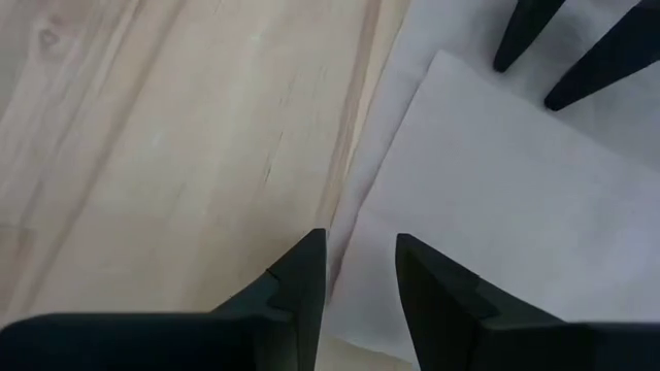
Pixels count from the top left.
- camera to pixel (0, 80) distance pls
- It's roughly 10.3 centimeters from the lens.
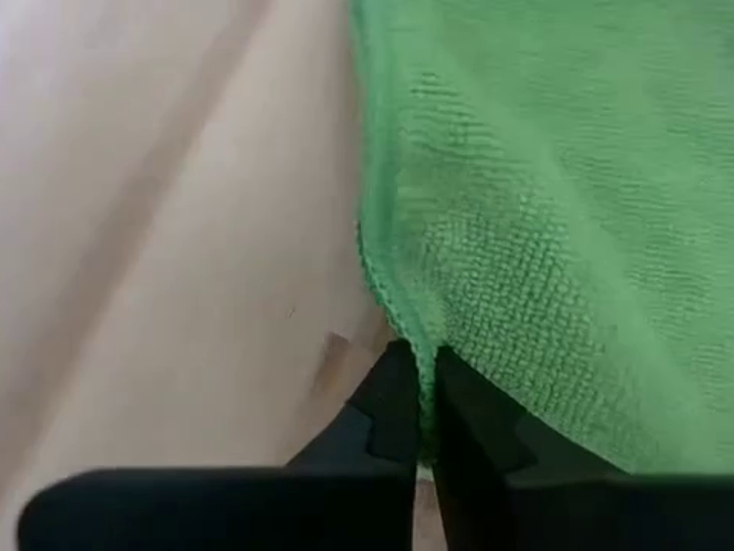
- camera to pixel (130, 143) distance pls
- It's roughly 10.5 centimeters from the lens.
